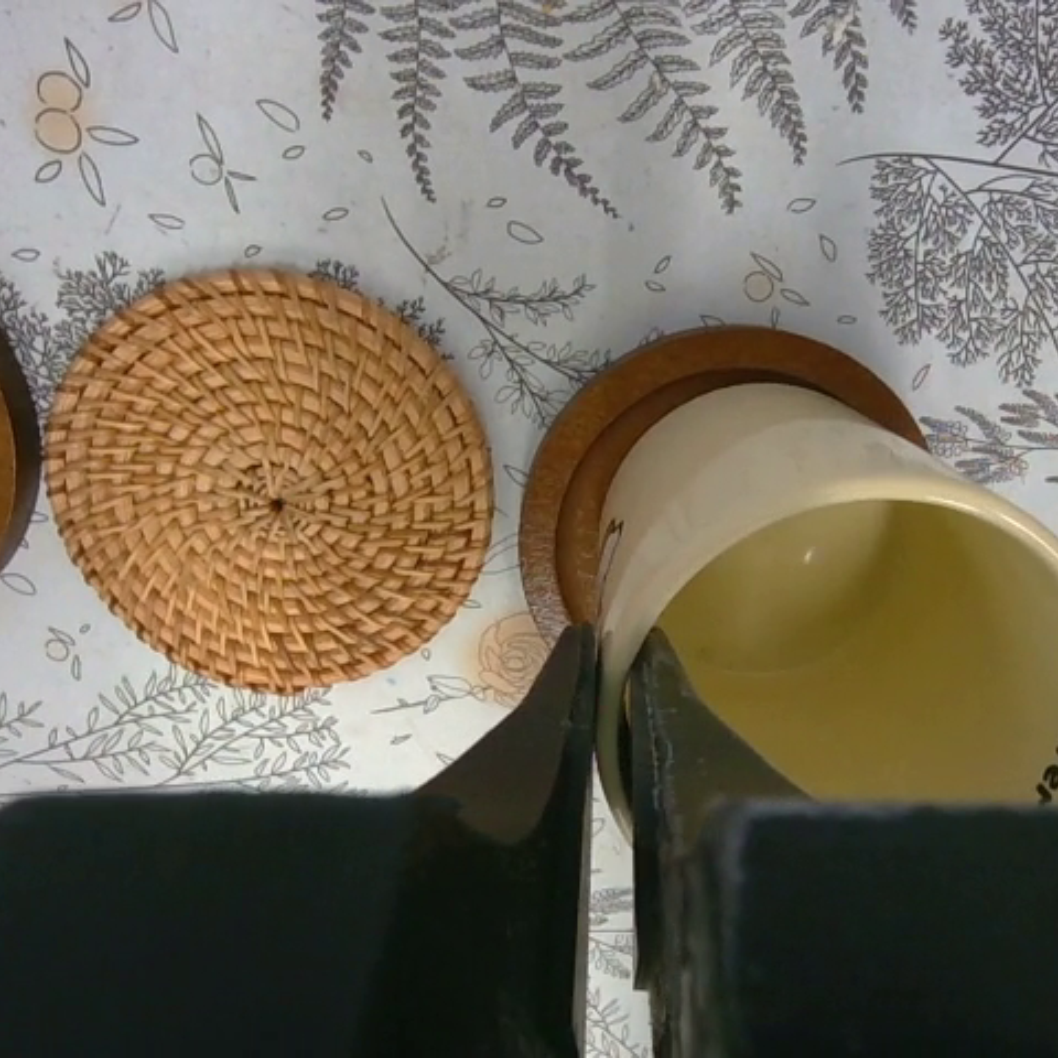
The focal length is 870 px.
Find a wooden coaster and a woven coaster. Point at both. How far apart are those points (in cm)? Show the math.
Wooden coaster: at (668, 373), depth ≈ 20.6 cm
Woven coaster: at (267, 461), depth ≈ 20.8 cm
Gap in the image plane ≈ 9.9 cm
Depth gap = 20.8 − 20.6 = 0.2 cm
Total distance = √(gap in the image plane² + depth gap²) = √(9.9² + 0.2²) = 9.9 cm
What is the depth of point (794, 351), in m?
0.209
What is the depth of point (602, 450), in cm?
21.1
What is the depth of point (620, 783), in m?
0.112
